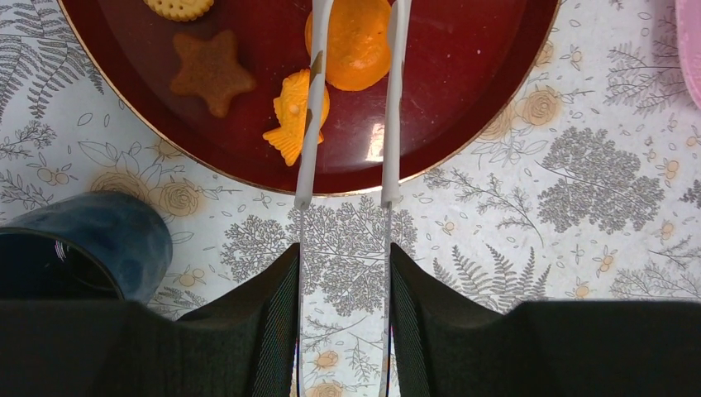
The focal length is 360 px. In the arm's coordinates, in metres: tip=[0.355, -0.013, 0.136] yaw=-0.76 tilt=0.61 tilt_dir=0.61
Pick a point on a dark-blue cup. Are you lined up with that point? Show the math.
Dark-blue cup: at (86, 248)
Where the gripper would land if it went straight down: (329, 190)
Offset right in the picture ≈ -0.127 m
Offset up in the picture ≈ -0.012 m
Picture right, in the arm's axes = (cos(yaw), sin(yaw)) = (cos(-0.76), sin(-0.76)) = (0.725, -0.689)
Picture up, in the arm's axes = (-sin(yaw), cos(yaw)) = (0.689, 0.725)
Move = offset right × picture right + offset up × picture up = -0.127 × (0.725, -0.689) + (-0.012) × (0.689, 0.725) = (-0.100, 0.079) m
Target = tip + move = (0.355, -0.013) + (-0.100, 0.079) = (0.255, 0.066) m
Length of the move = √((-0.100)² + 0.079²) = 0.127 m
Lined up (within 0.02 m)? 0.127 ≥ 0.02, so no
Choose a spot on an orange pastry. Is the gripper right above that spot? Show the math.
Orange pastry: at (285, 136)
Where the gripper would land if it went straight down: (329, 190)
Offset right in the picture ≈ -0.028 m
Offset up in the picture ≈ 0.035 m
Picture right, in the arm's axes = (cos(yaw), sin(yaw)) = (cos(-0.76), sin(-0.76)) = (0.725, -0.689)
Picture up, in the arm's axes = (-sin(yaw), cos(yaw)) = (0.689, 0.725)
Move = offset right × picture right + offset up × picture up = -0.028 × (0.725, -0.689) + 0.035 × (0.689, 0.725) = (0.004, 0.045) m
Target = tip + move = (0.355, -0.013) + (0.004, 0.045) = (0.359, 0.032) m
Length of the move = √(0.004² + 0.045²) = 0.045 m
Lined up (within 0.02 m)? 0.045 ≥ 0.02, so no
